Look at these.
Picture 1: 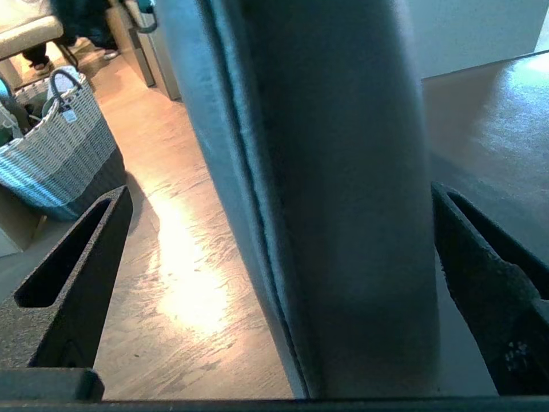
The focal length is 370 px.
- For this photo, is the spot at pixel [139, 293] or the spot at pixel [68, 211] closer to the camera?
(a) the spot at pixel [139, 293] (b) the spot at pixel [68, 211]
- (a) the spot at pixel [139, 293]
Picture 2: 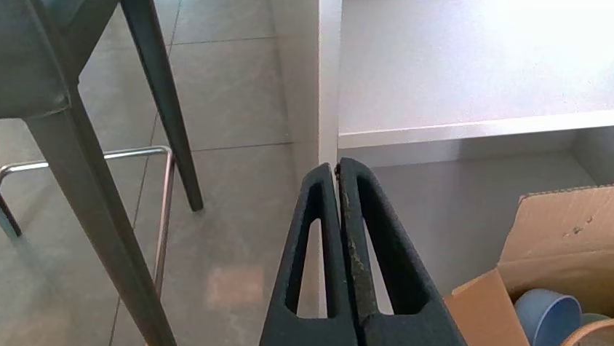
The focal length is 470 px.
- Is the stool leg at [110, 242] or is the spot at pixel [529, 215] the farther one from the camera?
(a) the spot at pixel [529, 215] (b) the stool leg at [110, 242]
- (a) the spot at pixel [529, 215]
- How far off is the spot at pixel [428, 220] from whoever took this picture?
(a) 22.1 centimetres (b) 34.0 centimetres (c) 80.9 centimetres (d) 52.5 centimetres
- (c) 80.9 centimetres
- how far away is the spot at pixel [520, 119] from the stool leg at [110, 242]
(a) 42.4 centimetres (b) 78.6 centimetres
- (a) 42.4 centimetres
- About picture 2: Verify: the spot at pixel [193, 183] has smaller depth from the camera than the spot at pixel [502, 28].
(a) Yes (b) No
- (b) No
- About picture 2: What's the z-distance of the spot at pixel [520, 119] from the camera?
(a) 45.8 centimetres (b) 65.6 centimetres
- (a) 45.8 centimetres
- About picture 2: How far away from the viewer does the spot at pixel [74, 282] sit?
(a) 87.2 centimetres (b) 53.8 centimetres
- (a) 87.2 centimetres
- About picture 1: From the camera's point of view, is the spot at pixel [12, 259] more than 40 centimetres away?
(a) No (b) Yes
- (b) Yes
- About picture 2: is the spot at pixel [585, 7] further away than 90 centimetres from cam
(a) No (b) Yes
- (a) No
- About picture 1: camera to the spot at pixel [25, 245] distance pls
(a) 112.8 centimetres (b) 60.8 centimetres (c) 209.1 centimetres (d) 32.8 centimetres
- (a) 112.8 centimetres
